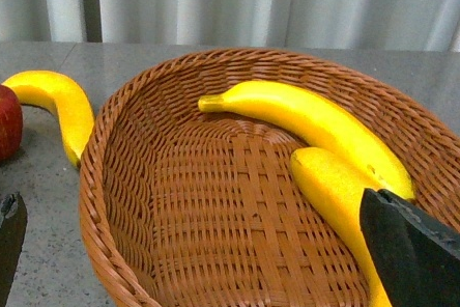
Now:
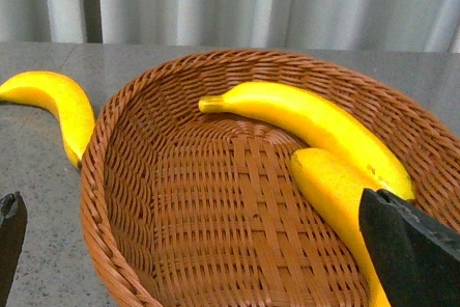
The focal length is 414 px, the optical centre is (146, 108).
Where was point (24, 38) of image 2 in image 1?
[23, 38]
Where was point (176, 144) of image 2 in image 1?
[176, 144]
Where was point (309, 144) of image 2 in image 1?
[308, 143]
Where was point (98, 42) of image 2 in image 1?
[98, 41]
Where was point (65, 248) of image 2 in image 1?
[64, 248]
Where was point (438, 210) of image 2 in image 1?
[439, 209]
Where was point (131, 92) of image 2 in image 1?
[130, 92]
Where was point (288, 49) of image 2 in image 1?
[288, 48]
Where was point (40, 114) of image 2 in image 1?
[40, 114]
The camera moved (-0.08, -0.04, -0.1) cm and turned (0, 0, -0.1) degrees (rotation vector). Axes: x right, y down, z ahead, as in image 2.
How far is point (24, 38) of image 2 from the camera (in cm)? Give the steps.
In image 1: (23, 38)
Lens distortion: small
Without the rotation = (23, 38) rotated by (0, 0, 0.1) degrees = (23, 38)
Disparity in x = 23 - 24 = -1 px, too small to triangulate
Depth: about 66.3 cm
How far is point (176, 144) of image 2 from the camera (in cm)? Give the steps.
In image 1: (176, 144)
Lens distortion: small
Without the rotation = (176, 144) rotated by (0, 0, 0.1) degrees = (176, 144)
Disparity in x = 176 - 176 = 0 px, too small to triangulate
Depth: about 37.6 cm
